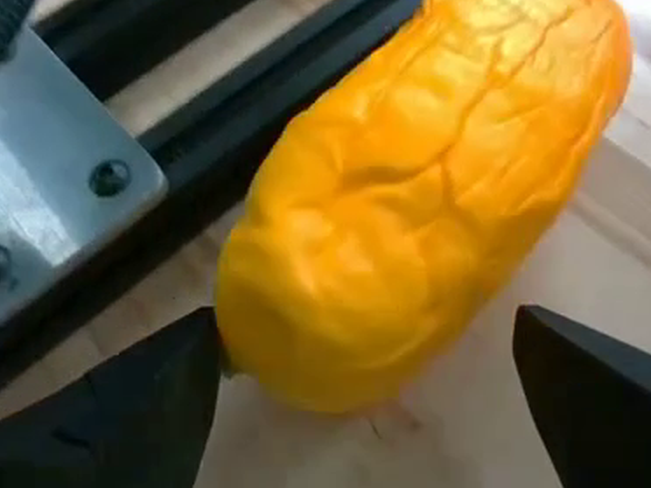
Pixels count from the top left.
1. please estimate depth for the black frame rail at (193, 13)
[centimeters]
~16.5 centimeters
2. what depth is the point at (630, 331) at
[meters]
~0.128 meters
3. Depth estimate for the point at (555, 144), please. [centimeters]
~9.9 centimeters
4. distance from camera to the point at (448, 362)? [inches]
~5.1 inches
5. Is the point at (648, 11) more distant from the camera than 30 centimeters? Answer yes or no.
no
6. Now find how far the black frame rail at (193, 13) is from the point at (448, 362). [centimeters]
~12.2 centimeters
